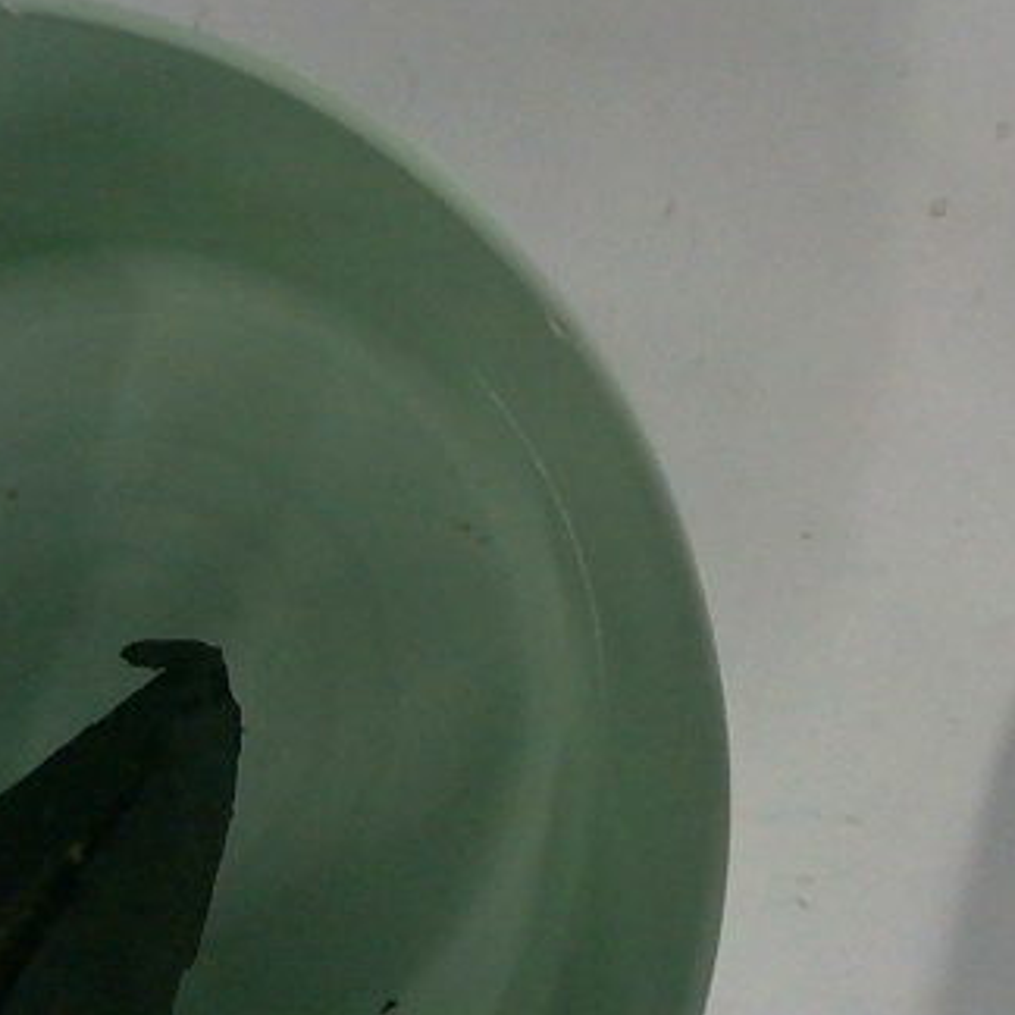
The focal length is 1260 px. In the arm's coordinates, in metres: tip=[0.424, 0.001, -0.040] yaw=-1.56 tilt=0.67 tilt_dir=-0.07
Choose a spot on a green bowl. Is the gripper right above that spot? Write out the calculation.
Green bowl: at (86, 484)
Where the gripper would land: (715, 671)
Offset right in the image ≈ -0.065 m
Offset up in the image ≈ 0.018 m
Image right, in the arm's axes = (cos(yaw), sin(yaw)) = (cos(-1.56), sin(-1.56)) = (0.011, -1.000)
Image up, in the arm's axes = (-sin(yaw), cos(yaw)) = (1.000, 0.011)
Move = offset right × image right + offset up × image up = -0.065 × (0.011, -1.000) + 0.018 × (1.000, 0.011) = (0.017, 0.065) m
New position = tip + move = (0.424, 0.001) + (0.017, 0.065) = (0.441, 0.066) m
Length of the move = √(0.017² + 0.065²) = 0.067 m
Lined up (within 0.02 m)? 0.067 ≥ 0.02, so no
